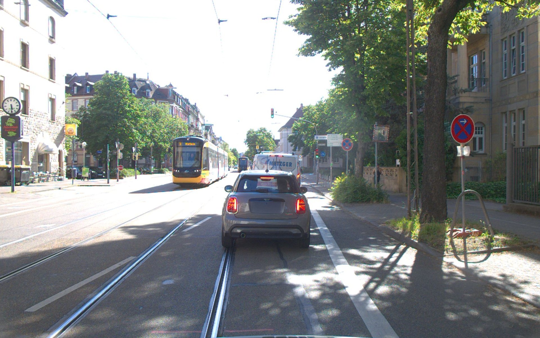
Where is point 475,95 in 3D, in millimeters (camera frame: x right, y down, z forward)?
(12072, -4052, 27274)

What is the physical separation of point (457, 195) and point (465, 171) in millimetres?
6523

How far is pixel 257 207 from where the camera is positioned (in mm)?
8365

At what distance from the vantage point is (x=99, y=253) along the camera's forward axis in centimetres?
800

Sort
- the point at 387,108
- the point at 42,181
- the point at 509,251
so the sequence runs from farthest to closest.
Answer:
the point at 42,181
the point at 387,108
the point at 509,251

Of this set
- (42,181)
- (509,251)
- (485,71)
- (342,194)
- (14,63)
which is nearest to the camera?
(509,251)

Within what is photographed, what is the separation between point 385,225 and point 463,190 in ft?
37.0

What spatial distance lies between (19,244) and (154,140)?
63.7m

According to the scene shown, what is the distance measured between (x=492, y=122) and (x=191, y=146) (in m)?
19.4

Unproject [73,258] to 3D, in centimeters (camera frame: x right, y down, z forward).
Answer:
(-337, 147, 761)

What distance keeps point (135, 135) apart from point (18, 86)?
26.4 meters

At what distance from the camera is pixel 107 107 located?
5935 cm

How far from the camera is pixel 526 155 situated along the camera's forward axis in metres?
14.3

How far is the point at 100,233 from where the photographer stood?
413 inches

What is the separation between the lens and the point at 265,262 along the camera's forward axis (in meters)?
8.00

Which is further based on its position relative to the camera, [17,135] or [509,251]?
[17,135]

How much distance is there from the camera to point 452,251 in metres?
8.80

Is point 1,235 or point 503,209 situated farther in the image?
point 503,209

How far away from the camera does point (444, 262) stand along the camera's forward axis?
8.01m

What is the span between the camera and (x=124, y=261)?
7367 mm

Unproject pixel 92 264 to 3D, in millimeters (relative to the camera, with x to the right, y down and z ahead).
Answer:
(-2842, 1458, 7092)

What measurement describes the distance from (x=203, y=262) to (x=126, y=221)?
6328mm

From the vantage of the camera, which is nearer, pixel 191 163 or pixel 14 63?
pixel 191 163
